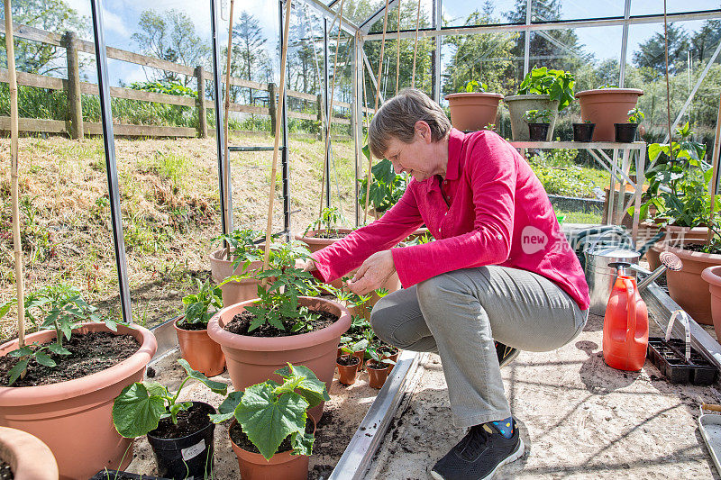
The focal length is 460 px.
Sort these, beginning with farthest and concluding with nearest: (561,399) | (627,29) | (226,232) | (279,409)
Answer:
(627,29) → (226,232) → (561,399) → (279,409)

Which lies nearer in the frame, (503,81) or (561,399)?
(561,399)

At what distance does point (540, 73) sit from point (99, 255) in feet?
10.6

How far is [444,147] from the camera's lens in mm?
1479

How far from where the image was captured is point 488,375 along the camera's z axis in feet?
4.22

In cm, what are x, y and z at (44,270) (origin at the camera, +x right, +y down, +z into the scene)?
(-185, 18, 272)

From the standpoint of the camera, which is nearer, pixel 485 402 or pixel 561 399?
pixel 485 402

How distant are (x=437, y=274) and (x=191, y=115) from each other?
283cm

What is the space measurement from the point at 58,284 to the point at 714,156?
13.8 ft

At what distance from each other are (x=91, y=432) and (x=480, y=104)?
10.2 ft

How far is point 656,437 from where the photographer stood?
154 centimetres

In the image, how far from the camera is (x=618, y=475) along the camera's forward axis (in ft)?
4.45

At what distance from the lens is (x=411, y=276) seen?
1.30 m

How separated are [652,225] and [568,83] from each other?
1.20 metres

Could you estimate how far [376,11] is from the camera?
4.00 metres

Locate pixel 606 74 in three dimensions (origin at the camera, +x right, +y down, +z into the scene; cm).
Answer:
(225, -151, 424)

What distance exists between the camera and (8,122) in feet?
8.77

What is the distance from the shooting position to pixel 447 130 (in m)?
1.48

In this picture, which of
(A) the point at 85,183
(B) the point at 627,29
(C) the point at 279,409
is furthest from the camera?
(B) the point at 627,29

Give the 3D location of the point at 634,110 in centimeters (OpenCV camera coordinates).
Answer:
(187, -89, 319)

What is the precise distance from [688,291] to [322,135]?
314 cm

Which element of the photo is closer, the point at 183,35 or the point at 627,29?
the point at 183,35

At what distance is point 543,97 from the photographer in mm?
3266
